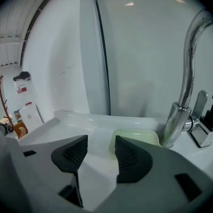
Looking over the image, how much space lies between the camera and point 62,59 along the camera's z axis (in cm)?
19.7

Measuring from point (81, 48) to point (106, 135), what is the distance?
11.78 inches

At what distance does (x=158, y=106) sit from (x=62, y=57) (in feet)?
1.709

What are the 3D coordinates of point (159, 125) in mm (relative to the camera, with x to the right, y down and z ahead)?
(155, 56, 152)

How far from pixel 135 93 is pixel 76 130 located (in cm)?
31.8

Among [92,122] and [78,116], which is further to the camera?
[78,116]

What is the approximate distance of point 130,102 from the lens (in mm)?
326

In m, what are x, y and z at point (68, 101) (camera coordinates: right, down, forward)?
(-0.179, -0.024, 0.269)

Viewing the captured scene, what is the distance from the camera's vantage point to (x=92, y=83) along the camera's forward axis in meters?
0.237

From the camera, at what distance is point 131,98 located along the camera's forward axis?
31.6 centimetres

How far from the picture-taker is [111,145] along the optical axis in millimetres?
145

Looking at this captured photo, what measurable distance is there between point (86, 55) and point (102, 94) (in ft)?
0.610

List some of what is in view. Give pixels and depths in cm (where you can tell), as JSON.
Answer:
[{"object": "black pump dispenser", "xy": [212, 111]}, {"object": "chrome faucet", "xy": [183, 87]}, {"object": "pale green soap dish", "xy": [135, 136], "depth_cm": 15.8}]

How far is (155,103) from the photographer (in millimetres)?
281

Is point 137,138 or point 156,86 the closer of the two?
point 137,138

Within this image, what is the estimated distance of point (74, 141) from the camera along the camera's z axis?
0.205 feet

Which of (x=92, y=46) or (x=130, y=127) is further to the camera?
(x=92, y=46)

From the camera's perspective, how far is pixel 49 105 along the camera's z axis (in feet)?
1.283
